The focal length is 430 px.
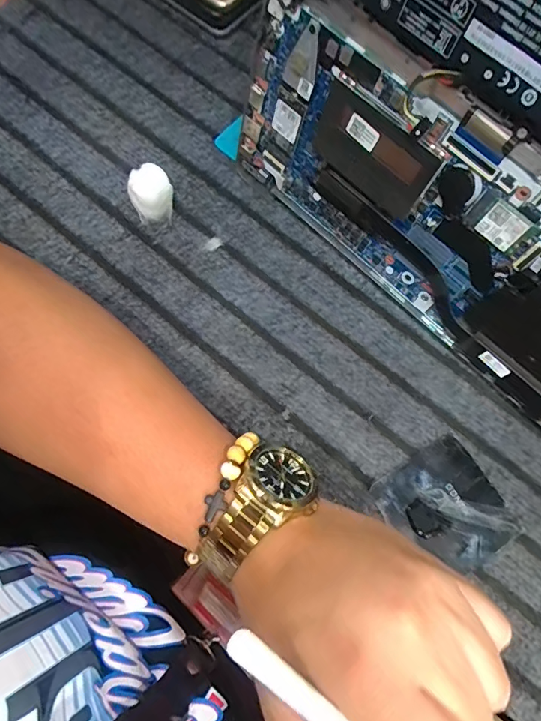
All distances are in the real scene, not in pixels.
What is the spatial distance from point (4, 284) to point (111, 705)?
0.848 feet

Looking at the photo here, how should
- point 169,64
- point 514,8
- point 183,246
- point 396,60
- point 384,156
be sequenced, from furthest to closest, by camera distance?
point 169,64 → point 183,246 → point 384,156 → point 396,60 → point 514,8

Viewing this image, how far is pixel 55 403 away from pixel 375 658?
0.596 ft

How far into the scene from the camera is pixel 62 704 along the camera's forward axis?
0.761 feet

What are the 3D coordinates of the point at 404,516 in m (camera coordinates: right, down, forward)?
(0.089, 0.104, 0.286)

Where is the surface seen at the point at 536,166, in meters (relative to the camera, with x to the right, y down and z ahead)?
(0.127, -0.092, 0.205)

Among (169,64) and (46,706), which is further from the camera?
(169,64)

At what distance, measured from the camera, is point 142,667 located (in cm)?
29.2

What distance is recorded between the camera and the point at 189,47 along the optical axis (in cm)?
36.9

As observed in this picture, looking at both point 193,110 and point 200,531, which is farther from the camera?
point 193,110

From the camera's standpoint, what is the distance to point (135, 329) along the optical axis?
0.313m

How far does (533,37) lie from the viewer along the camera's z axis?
0.171 metres

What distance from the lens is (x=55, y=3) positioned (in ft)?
1.236

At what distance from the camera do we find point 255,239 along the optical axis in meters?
0.337

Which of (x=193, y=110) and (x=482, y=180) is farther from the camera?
(x=193, y=110)

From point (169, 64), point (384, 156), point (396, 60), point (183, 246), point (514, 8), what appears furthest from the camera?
point (169, 64)

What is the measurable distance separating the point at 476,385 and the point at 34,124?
40.2 cm

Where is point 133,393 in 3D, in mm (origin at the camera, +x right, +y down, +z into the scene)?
(-72, 18, 227)

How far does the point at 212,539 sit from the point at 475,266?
21.5 centimetres

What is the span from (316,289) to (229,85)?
0.206 m

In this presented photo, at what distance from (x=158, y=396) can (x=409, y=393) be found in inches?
7.03

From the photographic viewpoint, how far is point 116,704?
266mm

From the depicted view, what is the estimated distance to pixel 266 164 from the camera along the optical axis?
32.3 cm
